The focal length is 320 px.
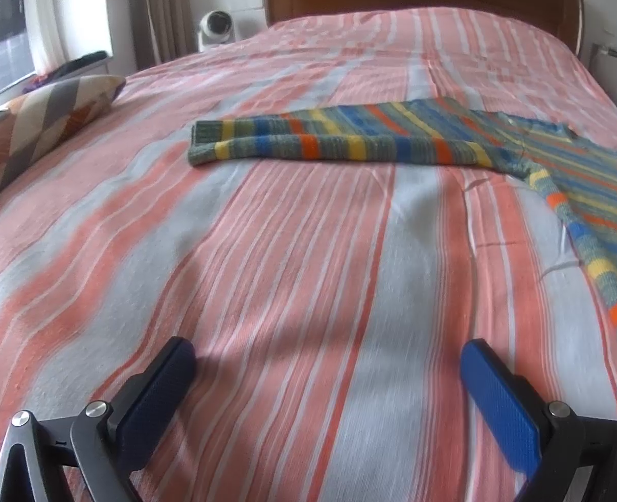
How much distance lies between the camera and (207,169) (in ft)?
0.656

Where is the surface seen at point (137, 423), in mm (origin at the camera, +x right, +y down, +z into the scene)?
(-45, 44, 64)

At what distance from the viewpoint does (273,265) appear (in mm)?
135

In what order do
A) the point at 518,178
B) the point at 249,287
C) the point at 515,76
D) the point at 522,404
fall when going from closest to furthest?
1. the point at 522,404
2. the point at 249,287
3. the point at 518,178
4. the point at 515,76

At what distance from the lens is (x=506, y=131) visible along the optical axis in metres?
0.258

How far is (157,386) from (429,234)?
0.131m

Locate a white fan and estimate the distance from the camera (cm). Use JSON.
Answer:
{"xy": [216, 28], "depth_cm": 163.2}

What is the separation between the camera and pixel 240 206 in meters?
0.166

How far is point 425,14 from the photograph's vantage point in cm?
111.7

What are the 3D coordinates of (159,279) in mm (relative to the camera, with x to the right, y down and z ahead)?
(-67, 13, 130)

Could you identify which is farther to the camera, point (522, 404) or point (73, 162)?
point (73, 162)

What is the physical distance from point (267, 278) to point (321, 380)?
49mm

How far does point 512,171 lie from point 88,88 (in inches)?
20.28

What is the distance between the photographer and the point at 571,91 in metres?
0.637

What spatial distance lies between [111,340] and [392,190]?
0.161m

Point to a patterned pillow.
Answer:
[33, 123]

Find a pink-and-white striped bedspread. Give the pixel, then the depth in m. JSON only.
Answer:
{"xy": [279, 271], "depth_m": 0.132}

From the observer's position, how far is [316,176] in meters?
0.187

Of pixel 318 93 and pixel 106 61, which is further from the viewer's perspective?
pixel 106 61

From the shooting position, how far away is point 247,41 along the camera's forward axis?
35.73 inches
